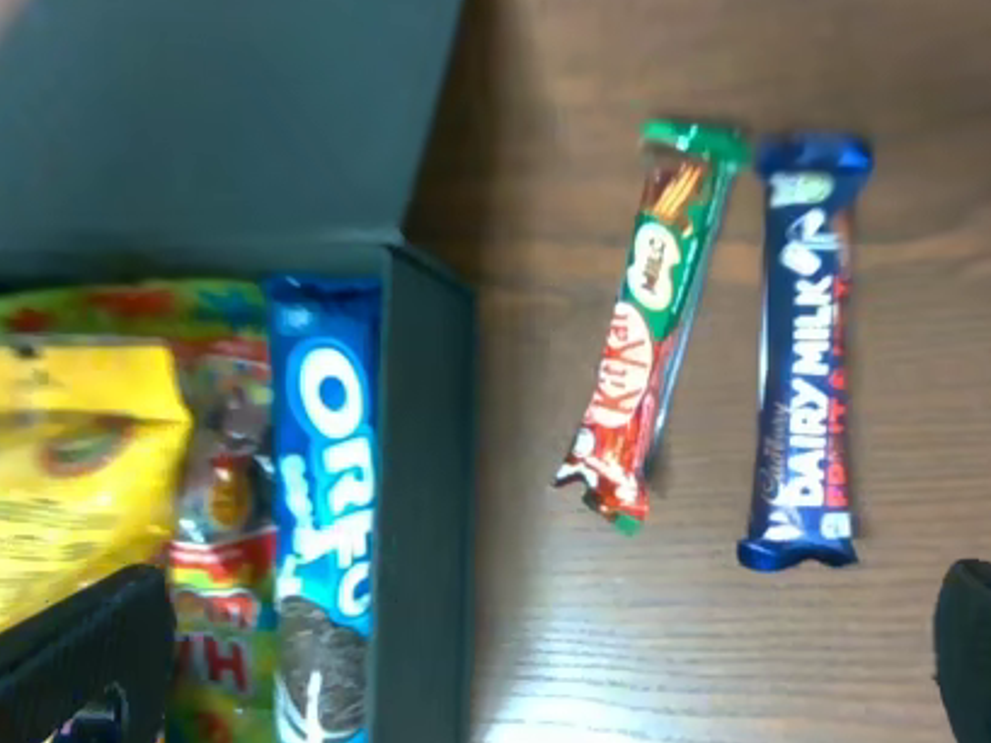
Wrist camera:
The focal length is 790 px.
In gripper coordinates, the offset from the fingertips to the Milo bar at pixel (694, 156) is 2.0 inches right, 0.6 inches up and 7.9 inches forward.
